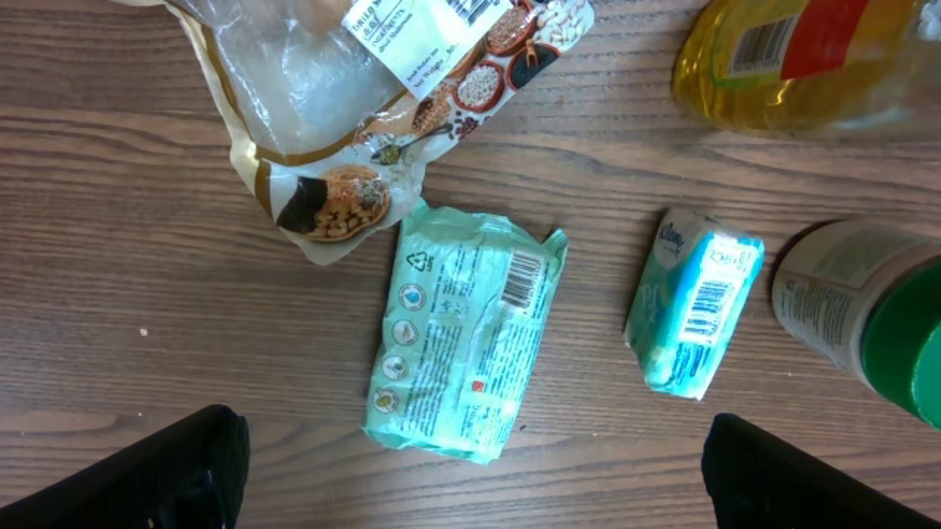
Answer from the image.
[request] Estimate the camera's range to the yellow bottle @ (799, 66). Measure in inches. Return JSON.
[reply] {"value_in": 5.3}
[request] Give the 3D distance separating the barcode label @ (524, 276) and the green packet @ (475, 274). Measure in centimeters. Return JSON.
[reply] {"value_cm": 2.2}
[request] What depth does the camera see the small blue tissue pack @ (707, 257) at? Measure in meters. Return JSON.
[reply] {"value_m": 0.187}
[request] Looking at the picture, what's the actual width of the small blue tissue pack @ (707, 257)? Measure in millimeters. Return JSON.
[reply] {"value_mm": 45}
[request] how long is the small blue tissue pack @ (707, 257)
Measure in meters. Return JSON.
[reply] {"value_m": 0.076}
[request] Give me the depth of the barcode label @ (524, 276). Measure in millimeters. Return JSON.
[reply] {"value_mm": 219}
